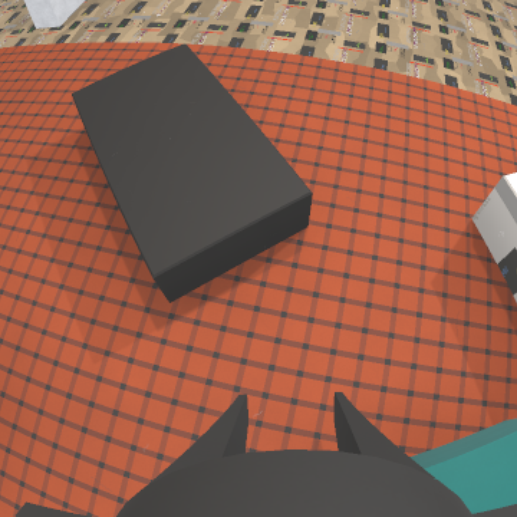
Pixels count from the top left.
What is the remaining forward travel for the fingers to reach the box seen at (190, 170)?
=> 5.0 cm
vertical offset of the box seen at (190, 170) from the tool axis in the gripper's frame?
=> 8.1 cm up
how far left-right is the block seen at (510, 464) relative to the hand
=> 7.1 cm to the right
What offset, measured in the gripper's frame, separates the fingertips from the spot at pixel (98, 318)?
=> 8.6 cm to the left, 1.7 cm up and 4.2 cm forward
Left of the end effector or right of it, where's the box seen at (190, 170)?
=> left
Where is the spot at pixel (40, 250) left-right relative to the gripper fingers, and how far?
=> 12.6 cm to the left
